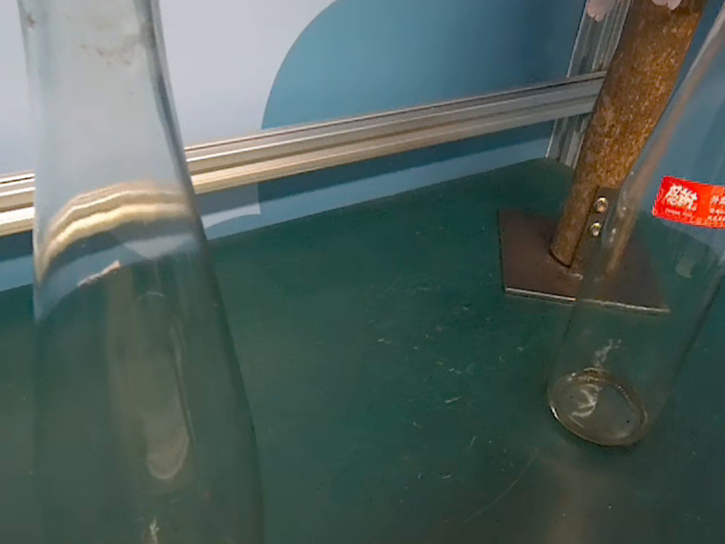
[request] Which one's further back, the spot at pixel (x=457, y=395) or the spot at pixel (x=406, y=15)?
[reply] the spot at pixel (x=406, y=15)
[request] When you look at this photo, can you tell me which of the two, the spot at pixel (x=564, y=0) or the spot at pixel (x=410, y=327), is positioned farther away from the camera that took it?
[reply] the spot at pixel (x=564, y=0)
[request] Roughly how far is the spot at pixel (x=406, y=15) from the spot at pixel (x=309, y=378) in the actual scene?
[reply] 35 centimeters
